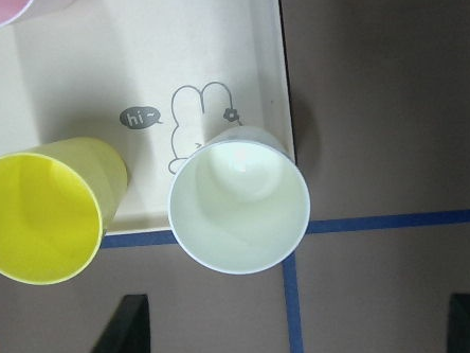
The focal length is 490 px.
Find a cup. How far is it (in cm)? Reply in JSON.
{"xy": [40, 206], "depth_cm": 31.9}
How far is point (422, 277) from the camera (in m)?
0.363
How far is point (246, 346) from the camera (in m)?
0.379
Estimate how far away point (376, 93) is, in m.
0.334
